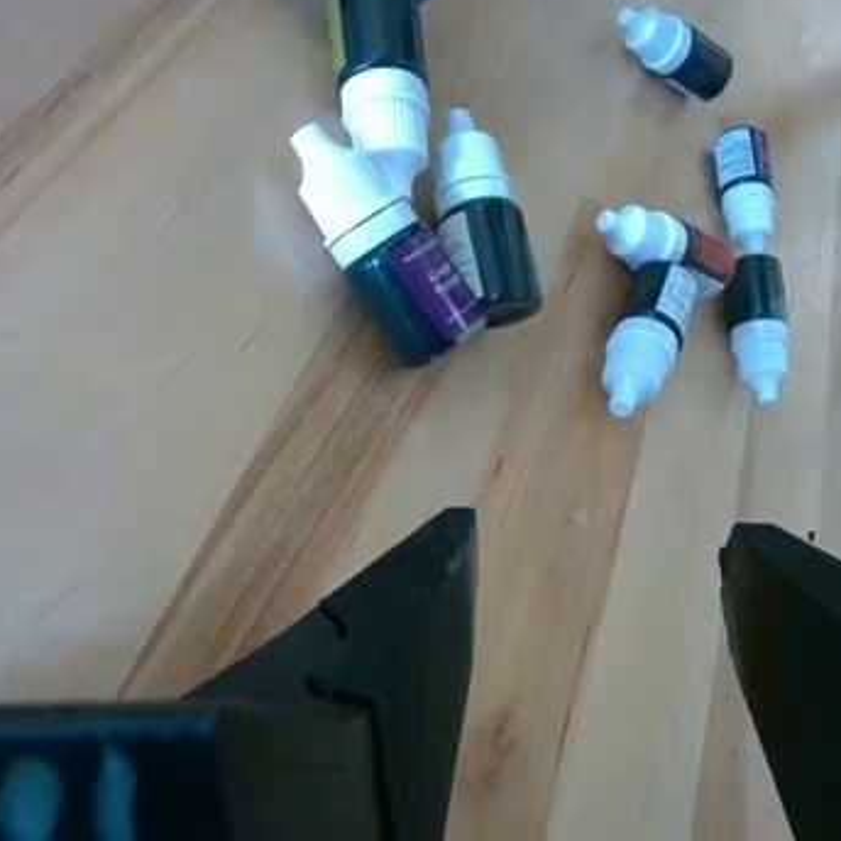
**Question:** What's the move from fingertips to the white cap located at [385, 96], per gripper axis in cm?
**Answer:** The move is 3.4 centimeters left, 5.9 centimeters up and 3.9 centimeters forward.

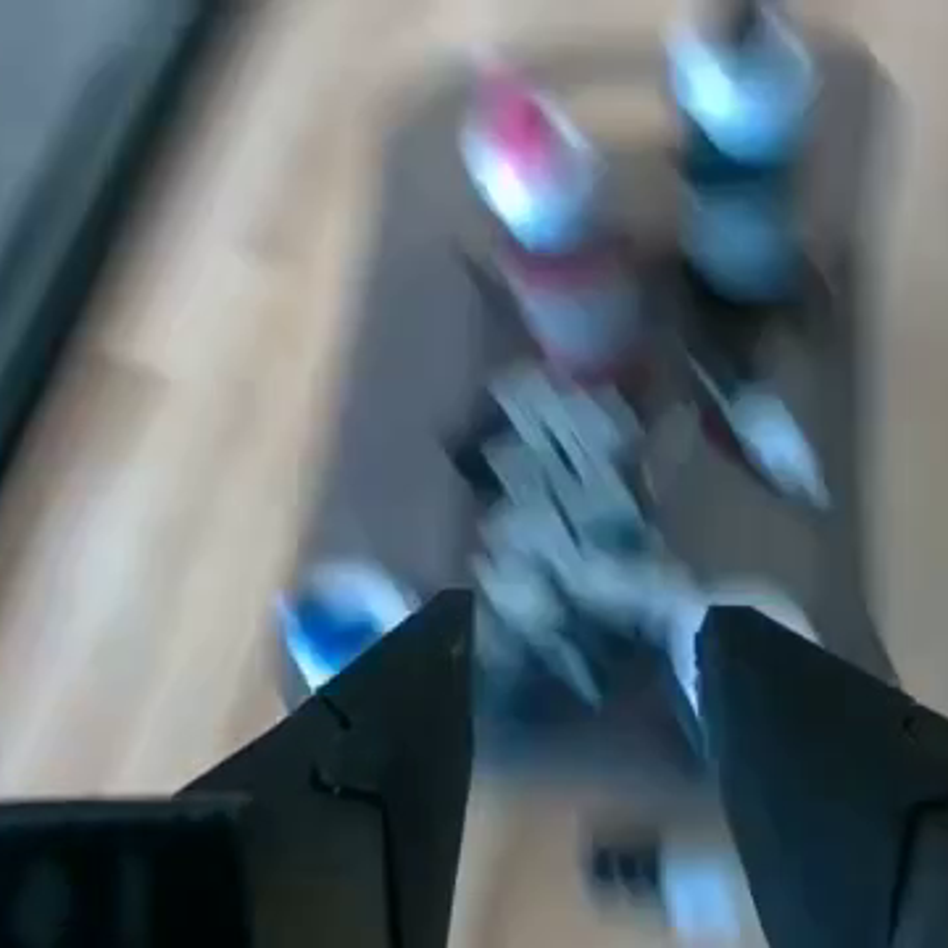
**Question:** What's the move from fingertips to the bottle located at [746, 77], per gripper axis in cm?
**Answer:** The move is 4.6 centimeters right, 7.7 centimeters up and 13.4 centimeters forward.

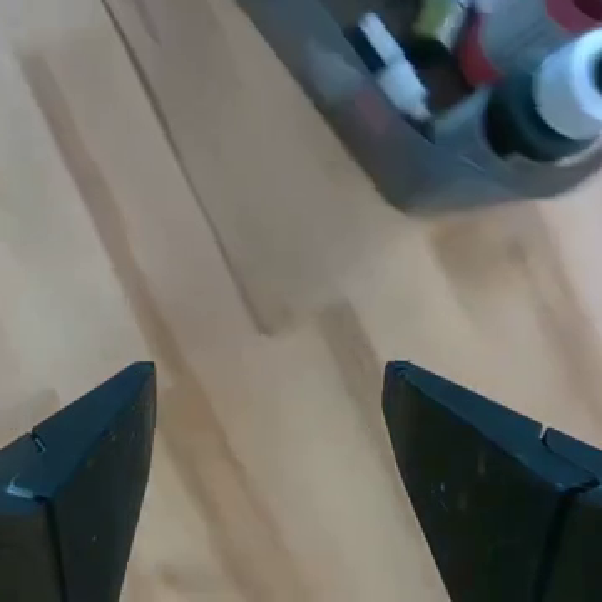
**Question:** What's the move from fingertips to the bottle located at [592, 89], per gripper axis in cm?
**Answer:** The move is 9.1 centimeters right, 5.8 centimeters up and 6.7 centimeters forward.

